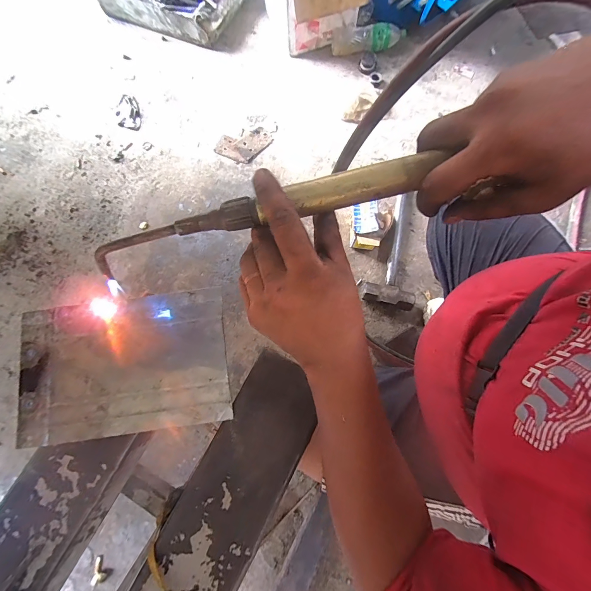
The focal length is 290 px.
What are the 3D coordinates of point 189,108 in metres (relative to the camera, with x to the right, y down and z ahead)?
(-0.378, -0.666, 1.041)

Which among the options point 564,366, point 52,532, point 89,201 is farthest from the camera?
point 89,201

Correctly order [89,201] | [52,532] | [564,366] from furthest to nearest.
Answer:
[89,201] > [52,532] > [564,366]

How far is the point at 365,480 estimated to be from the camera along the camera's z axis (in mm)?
249

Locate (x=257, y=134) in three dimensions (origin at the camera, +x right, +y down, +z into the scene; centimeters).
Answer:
(-13.0, -55.0, 99.7)

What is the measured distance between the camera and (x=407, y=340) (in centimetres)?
78.9

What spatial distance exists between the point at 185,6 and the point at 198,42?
0.15m

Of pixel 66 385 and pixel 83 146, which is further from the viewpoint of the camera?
pixel 83 146

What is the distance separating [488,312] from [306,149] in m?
0.86

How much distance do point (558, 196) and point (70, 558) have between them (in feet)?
1.88

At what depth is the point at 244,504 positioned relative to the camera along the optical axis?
0.31 m

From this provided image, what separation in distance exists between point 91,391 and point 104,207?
837mm

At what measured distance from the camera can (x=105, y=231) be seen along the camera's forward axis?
95.0 cm

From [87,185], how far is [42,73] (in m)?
0.51

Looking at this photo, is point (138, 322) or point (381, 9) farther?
point (381, 9)

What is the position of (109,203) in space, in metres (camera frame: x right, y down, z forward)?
(-0.615, -0.304, 0.966)

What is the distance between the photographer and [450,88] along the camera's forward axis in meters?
1.02

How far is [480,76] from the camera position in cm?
103.4

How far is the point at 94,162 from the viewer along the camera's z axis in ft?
3.30

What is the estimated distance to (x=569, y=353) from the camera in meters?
0.23

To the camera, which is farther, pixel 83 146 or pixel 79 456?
pixel 83 146

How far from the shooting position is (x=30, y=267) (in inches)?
36.56

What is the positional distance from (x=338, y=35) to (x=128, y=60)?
0.77 m
